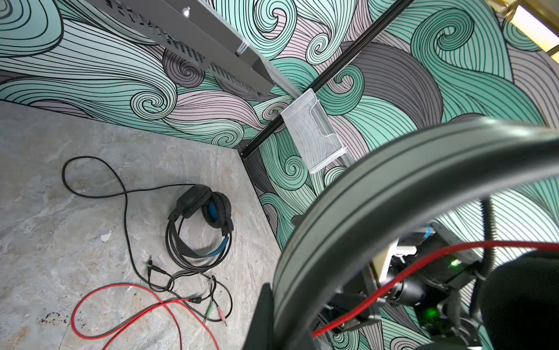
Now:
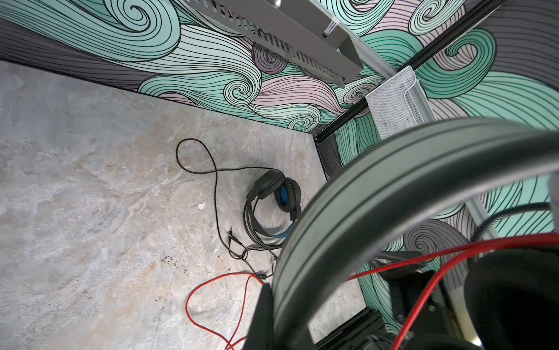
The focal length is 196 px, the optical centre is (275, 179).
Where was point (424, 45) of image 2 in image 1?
[319, 73]
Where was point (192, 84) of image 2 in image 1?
[83, 92]
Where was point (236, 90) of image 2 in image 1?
[146, 102]
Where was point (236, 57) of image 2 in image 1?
[144, 66]
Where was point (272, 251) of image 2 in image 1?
[204, 273]
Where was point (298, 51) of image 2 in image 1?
[212, 62]
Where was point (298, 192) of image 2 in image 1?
[228, 205]
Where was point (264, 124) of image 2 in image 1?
[185, 139]
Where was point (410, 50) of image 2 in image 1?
[310, 76]
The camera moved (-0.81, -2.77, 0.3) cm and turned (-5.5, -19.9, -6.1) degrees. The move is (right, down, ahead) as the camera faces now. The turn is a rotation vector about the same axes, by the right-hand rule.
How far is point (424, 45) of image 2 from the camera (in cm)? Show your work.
Match in image 1: (319, 73)
Lens distortion: small, but non-square pixels can throw off triangulation
Depth by eye: about 63.2 cm
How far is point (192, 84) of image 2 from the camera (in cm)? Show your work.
Match in image 1: (83, 92)
Lens distortion: small
With the camera's turn undone = (83, 92) rotated by (5.5, 19.9, 6.1) degrees = (189, 77)
Disparity in y = 77 - 84 = -7 px, too small to triangulate
Depth by eye: about 58.5 cm
